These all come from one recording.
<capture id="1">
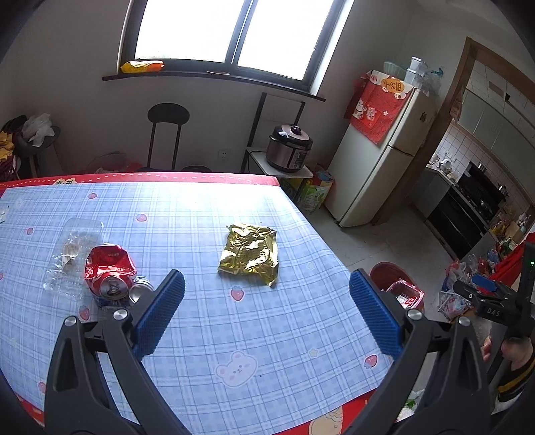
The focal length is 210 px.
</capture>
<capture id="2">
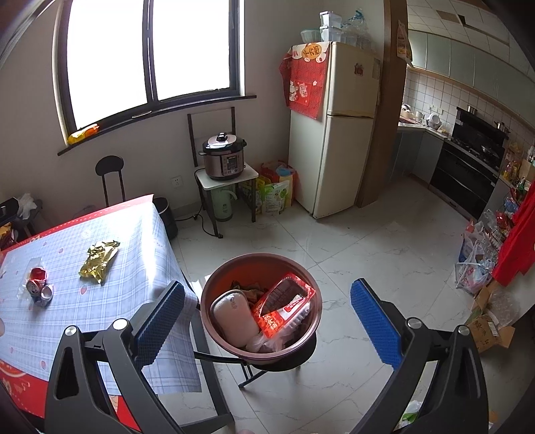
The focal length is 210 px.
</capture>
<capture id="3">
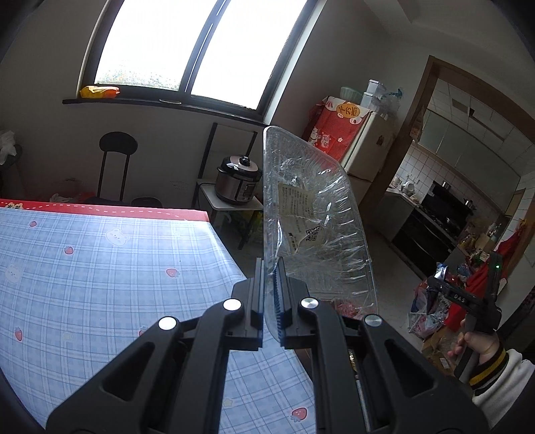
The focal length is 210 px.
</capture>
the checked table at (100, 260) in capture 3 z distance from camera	32.7 centimeters
